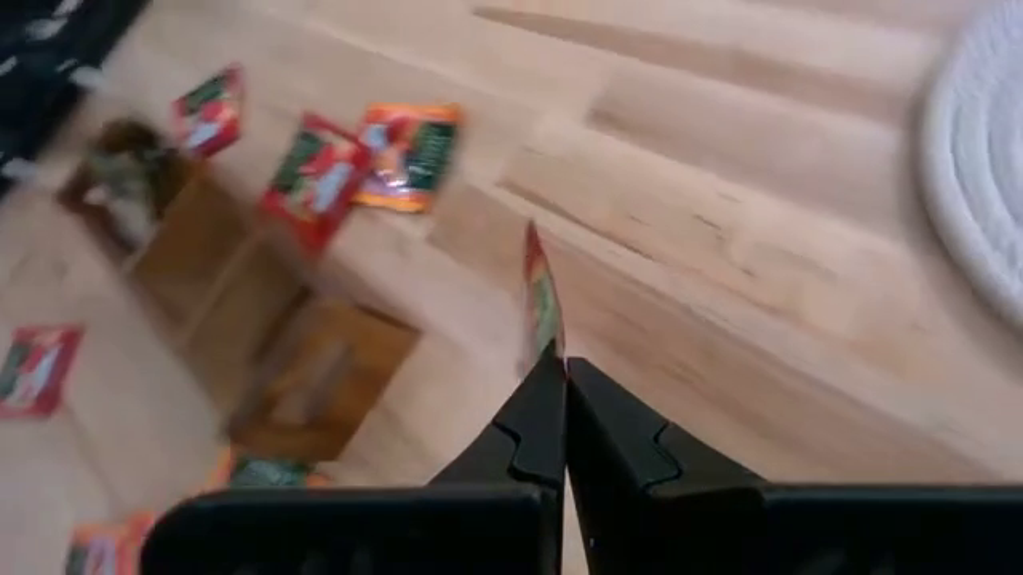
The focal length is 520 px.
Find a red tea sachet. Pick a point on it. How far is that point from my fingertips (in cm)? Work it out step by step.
Where the fingertips would meet: at (572, 377), depth ≈ 10.9 cm
Red tea sachet: at (325, 166), depth ≈ 31.2 cm
Ahead = object depth - fingertip depth = 31.2 - 10.9 = 20.3 cm
Right of the fingertips ≈ -12.9 cm
Down from the fingertips ≈ -9.2 cm
Straight-line distance = √(ahead² + right² + down²) = √(20.3² + (-12.9)² + (-9.2)²) = 25.8 cm
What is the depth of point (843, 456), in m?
0.17
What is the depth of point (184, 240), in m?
0.29
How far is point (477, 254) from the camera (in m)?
0.26
